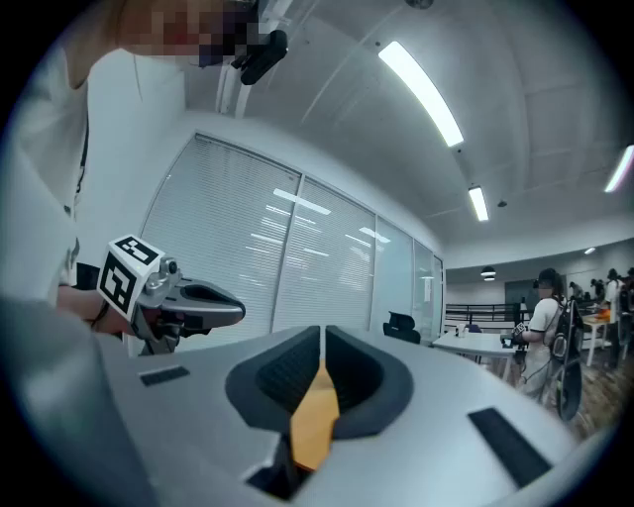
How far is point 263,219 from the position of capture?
115.1cm

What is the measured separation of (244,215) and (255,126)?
1.015m

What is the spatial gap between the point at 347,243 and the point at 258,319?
1.115 metres

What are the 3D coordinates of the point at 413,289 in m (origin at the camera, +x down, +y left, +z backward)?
(0.630, -1.598, -2.265)

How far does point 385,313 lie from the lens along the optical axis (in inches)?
70.33

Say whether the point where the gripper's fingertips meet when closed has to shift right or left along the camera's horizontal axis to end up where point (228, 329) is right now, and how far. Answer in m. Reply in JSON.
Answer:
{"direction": "left", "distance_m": 0.655}

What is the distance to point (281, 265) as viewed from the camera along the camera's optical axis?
3.875 feet

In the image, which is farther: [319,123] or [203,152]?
[319,123]

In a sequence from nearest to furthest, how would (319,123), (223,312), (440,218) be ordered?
(223,312), (319,123), (440,218)

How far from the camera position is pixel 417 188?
2.713 meters

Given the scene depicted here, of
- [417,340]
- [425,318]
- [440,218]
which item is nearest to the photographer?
[417,340]

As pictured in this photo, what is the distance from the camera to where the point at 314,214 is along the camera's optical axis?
1405 millimetres

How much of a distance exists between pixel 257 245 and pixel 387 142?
248.6cm

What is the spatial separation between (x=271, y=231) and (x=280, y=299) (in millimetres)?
554

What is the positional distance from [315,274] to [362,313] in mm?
740

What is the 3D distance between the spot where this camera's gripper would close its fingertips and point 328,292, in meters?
1.310

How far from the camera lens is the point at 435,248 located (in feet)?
10.184

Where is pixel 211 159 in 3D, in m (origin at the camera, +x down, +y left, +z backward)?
(-0.768, 0.893, -0.961)

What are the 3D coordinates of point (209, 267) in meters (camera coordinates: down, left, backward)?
(0.106, 0.769, -0.906)

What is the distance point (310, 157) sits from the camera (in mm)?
1499

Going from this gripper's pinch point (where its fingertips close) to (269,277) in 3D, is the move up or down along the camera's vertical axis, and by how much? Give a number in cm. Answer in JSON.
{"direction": "down", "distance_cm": 14.3}

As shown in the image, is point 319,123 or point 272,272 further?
point 319,123

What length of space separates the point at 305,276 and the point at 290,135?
1.534 m

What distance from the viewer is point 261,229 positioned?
1134 millimetres

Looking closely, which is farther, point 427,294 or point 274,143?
point 427,294

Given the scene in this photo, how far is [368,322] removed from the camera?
5.246 ft

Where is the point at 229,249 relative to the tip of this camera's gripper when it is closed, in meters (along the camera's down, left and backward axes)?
(-0.079, 0.650, -0.887)
